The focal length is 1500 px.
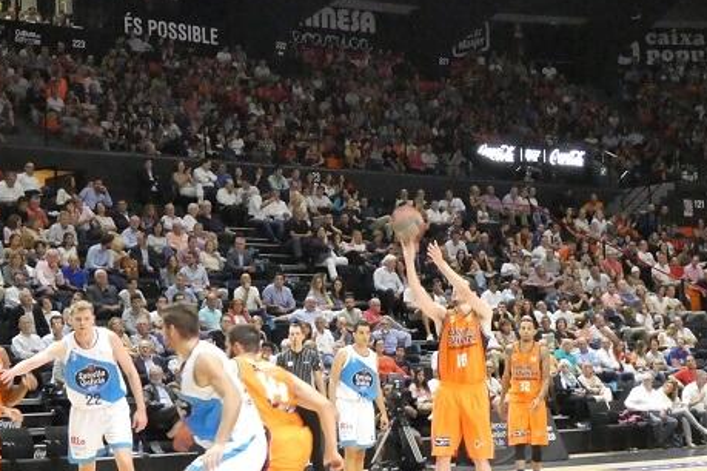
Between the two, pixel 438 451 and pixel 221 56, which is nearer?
pixel 438 451

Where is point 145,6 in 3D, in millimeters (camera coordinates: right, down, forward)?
(-4375, -4812, 31589)

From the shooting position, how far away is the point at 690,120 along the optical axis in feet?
121

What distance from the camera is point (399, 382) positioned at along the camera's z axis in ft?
62.1

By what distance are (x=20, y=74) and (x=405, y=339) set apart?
8493 millimetres

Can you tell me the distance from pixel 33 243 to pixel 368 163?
10.1 m

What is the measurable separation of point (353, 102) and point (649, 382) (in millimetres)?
11130

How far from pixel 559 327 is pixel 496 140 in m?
9.37

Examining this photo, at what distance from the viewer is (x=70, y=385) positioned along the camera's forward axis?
35.1ft

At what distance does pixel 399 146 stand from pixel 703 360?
772 centimetres

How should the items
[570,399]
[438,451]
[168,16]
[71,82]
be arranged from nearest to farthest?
[438,451], [570,399], [71,82], [168,16]

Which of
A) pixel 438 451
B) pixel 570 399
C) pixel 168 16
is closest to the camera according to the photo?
pixel 438 451

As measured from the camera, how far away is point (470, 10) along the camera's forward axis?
1403 inches

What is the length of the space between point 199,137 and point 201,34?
7016 mm

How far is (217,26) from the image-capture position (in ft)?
108

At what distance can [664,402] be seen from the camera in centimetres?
2193

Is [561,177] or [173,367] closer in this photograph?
[173,367]

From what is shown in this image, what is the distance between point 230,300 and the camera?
67.5 ft

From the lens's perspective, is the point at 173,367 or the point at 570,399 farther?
the point at 570,399

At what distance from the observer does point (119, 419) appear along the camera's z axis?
10.8 metres

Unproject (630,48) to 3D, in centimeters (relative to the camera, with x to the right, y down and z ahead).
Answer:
(731, -494, 3956)

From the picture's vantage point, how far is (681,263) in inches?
1150

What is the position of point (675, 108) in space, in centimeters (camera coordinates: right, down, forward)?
(802, -317, 3736)
